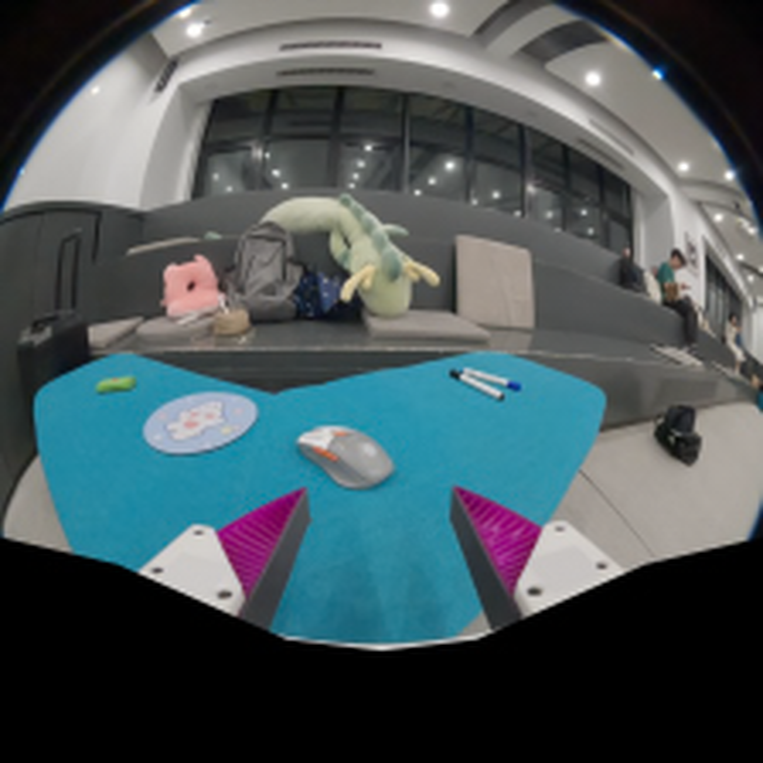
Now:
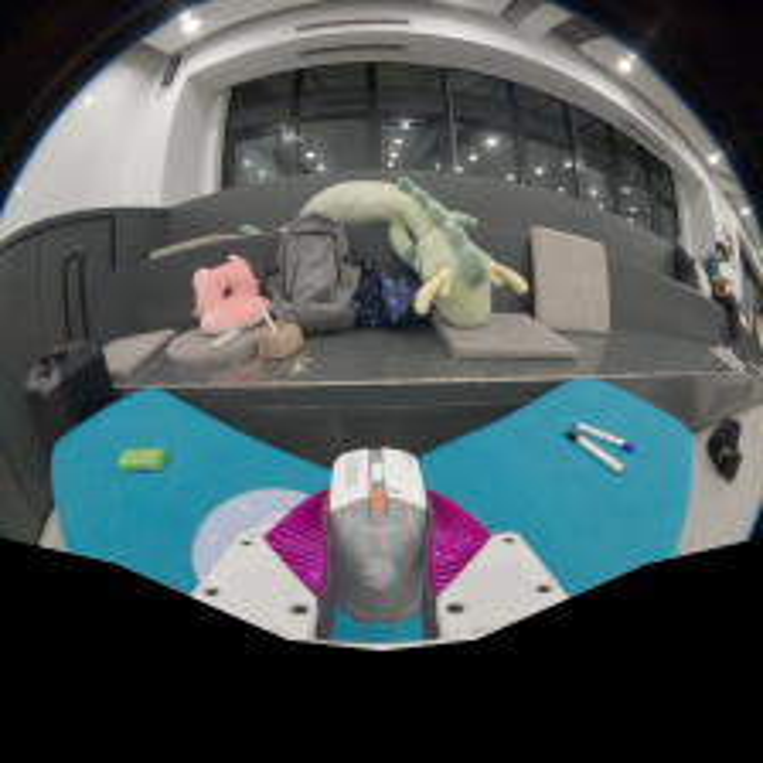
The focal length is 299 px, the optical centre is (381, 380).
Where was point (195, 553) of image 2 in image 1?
[148, 424]
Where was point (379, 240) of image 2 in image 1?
[321, 247]
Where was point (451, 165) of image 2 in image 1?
[403, 186]
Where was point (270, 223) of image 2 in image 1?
[232, 231]
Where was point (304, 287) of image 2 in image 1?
[254, 282]
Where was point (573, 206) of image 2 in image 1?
[510, 221]
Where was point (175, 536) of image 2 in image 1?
[134, 419]
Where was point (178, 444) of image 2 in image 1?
[145, 378]
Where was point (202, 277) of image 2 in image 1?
[171, 272]
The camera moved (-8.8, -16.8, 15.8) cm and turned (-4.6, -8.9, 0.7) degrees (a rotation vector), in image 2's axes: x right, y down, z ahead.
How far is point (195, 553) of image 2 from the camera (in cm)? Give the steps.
Match in image 1: (148, 424)
Lens distortion: too large to triangulate
Estimated depth ≈ 26.2 cm
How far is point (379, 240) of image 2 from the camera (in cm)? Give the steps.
Match in image 1: (321, 247)
Lens distortion: too large to triangulate
Estimated depth ≈ 109.4 cm
